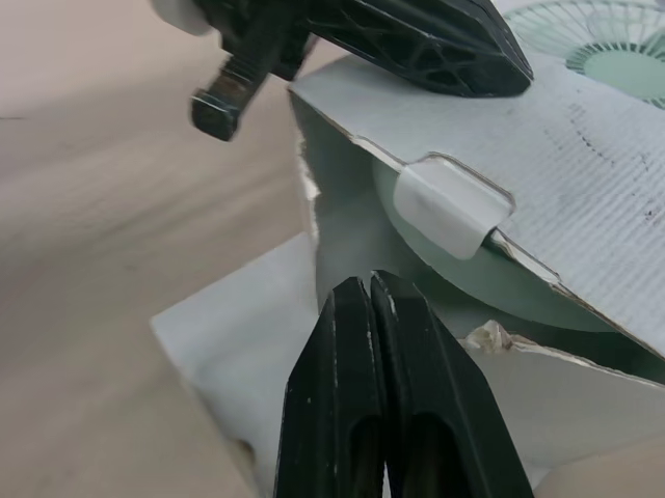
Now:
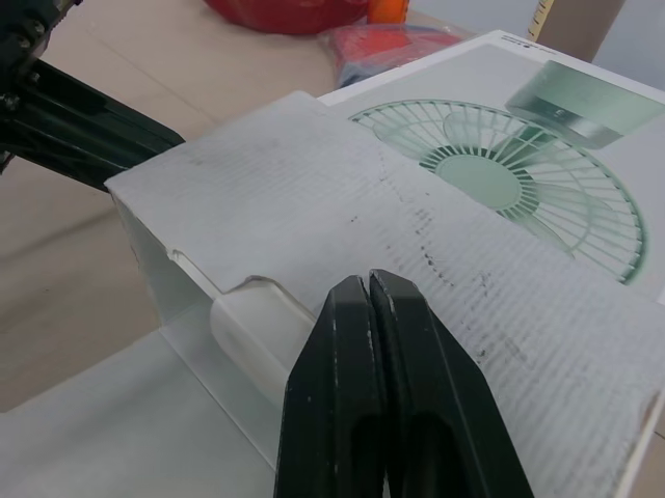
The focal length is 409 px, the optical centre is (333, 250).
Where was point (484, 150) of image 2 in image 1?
[633, 45]
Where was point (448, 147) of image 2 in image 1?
[595, 45]
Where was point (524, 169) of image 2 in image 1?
out of view
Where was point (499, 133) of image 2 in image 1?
[649, 27]
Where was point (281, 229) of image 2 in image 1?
[446, 119]
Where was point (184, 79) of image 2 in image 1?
hidden
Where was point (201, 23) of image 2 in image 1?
out of view
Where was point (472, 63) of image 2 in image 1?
out of view
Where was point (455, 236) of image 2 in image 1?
[610, 122]
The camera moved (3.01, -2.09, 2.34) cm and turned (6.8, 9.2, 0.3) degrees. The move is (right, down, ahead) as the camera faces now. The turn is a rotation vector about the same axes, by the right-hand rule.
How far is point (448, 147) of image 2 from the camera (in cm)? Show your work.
Match in image 1: (595, 45)
Lens distortion: small
With the camera's turn undone = (595, 45) rotated by (-6.8, -9.2, -0.3) degrees = (500, 115)
Parallax in x = 500 - 448 = 52 px
Pixels from centre = 500 - 333 = 167 px
Depth = (focal length * move right - pixels from centre * move ahead) / parallax = (409 * 3.01 - 167 * 2.34) / 52 = (1231.09 - 390.78) / 52 = 840.31 / 52 = 16.2 cm
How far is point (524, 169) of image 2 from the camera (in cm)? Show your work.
Match in image 1: out of view, so can't triangulate
Depth by eye ≈ 14.9 cm
